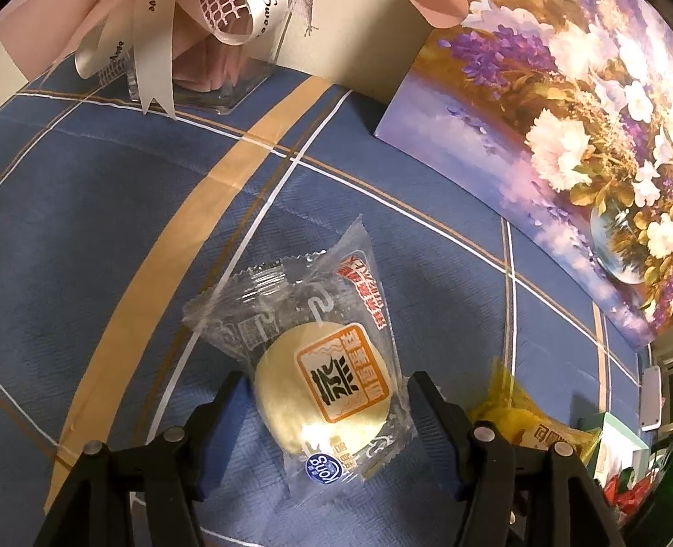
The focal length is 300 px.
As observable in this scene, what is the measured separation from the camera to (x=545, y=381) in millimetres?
189

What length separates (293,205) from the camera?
0.178 m

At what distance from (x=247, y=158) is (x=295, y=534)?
0.734 ft

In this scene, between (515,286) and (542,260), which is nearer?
(515,286)

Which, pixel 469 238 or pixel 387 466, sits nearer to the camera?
pixel 387 466

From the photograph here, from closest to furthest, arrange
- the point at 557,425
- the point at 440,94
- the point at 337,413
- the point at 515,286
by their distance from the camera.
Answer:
the point at 337,413
the point at 557,425
the point at 440,94
the point at 515,286

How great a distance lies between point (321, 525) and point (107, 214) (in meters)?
0.207

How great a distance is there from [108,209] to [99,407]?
114 mm

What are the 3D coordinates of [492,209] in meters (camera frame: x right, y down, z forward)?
(0.156, -0.067, 0.259)

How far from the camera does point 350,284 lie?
10.6cm

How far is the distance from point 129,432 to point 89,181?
0.525ft

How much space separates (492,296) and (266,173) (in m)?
0.188

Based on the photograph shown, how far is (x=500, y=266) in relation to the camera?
8.84 inches

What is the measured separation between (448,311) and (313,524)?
149 millimetres

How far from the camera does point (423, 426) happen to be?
0.287 ft

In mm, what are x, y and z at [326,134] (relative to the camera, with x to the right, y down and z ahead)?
(-7, -116, 225)

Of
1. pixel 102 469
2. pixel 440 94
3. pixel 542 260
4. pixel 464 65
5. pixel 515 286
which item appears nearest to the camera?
pixel 102 469

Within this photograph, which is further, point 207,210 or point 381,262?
point 381,262

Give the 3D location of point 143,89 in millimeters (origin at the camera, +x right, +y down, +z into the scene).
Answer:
(-123, -125, 133)

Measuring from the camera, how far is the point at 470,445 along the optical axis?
0.065m

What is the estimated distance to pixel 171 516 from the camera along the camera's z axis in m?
0.037

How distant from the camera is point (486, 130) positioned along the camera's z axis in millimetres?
209

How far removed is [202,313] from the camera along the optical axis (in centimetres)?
11.9
